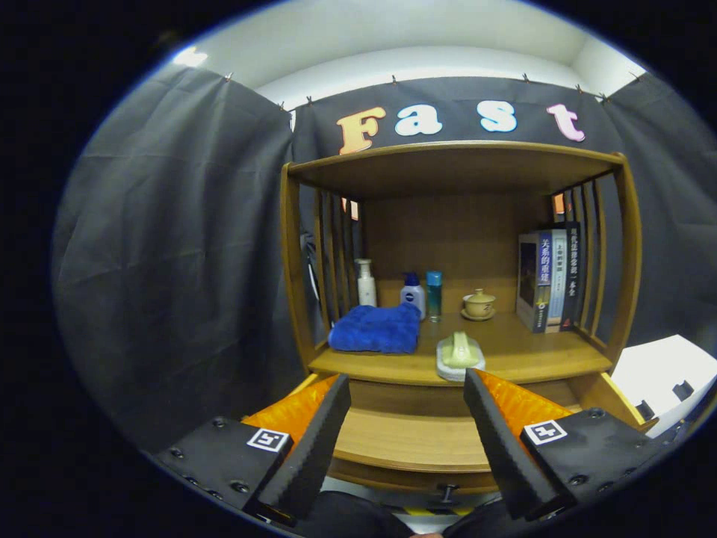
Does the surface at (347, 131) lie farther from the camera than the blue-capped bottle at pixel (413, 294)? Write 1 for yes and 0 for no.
1
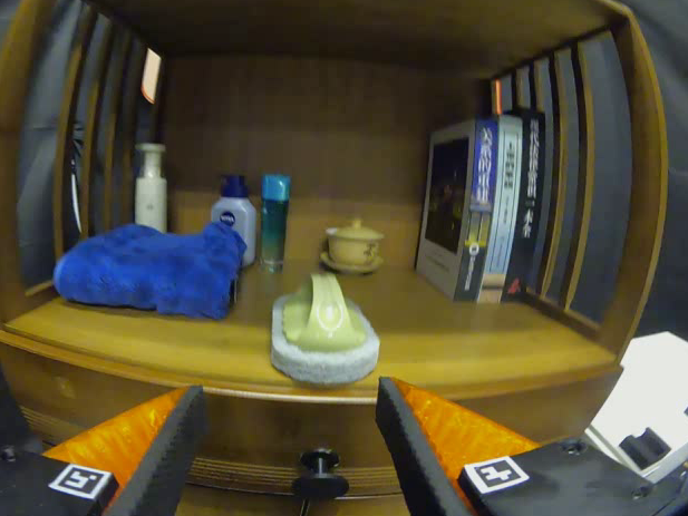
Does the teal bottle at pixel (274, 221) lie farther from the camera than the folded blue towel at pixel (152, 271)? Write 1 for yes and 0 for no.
1
